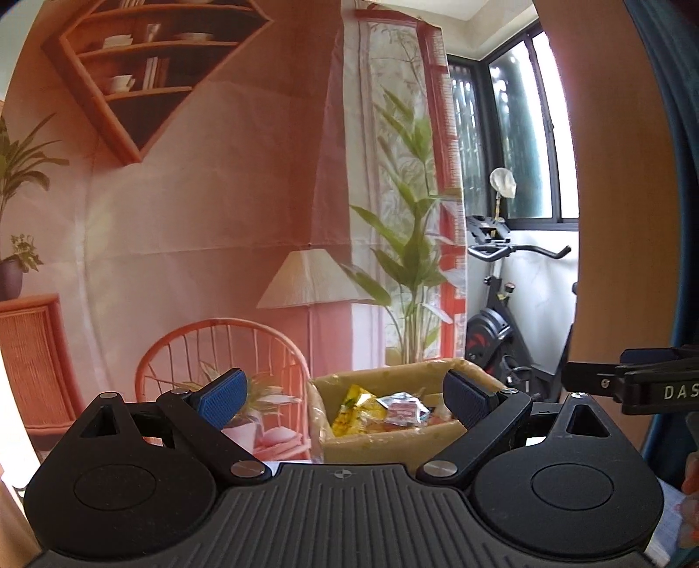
distance camera to the spot at (257, 465)	6.1 centimeters.
the spot at (284, 59) z-depth	61.6 centimeters.
the spot at (306, 280) camera range	71.9 centimeters.
foreground pick, the spot at (271, 60) vs the spot at (475, 340)	The spot at (271, 60).
nearer the camera, the spot at (450, 36) or the spot at (548, 238)	The spot at (548, 238).
